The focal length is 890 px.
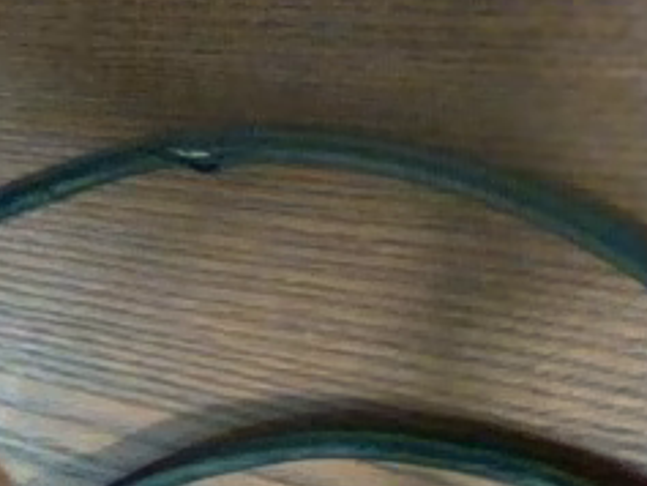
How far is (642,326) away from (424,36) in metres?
0.05

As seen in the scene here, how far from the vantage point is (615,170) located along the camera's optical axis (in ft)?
0.42

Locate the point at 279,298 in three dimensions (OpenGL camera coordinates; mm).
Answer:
(-7, -10, -149)

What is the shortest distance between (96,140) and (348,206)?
48 mm

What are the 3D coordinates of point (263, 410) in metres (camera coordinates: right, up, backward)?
(-0.010, -0.029, -0.152)

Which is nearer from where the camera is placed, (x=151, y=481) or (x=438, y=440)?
(x=438, y=440)

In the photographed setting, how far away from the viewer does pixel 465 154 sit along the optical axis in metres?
0.14

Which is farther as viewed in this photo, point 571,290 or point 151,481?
point 151,481

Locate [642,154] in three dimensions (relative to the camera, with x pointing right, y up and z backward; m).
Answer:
(0.045, 0.012, -0.126)

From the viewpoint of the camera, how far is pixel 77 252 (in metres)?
0.16

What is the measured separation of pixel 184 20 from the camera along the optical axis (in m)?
0.15

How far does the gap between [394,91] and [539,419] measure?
55 millimetres

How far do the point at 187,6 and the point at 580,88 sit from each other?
0.212 feet

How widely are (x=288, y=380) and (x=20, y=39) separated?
7.8 centimetres

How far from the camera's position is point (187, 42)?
150 millimetres

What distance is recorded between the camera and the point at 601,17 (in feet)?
0.41

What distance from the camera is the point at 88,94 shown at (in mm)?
158

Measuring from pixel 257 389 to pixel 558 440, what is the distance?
0.05 meters

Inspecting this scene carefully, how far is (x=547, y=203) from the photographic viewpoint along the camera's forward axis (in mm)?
130

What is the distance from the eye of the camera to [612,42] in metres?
0.13
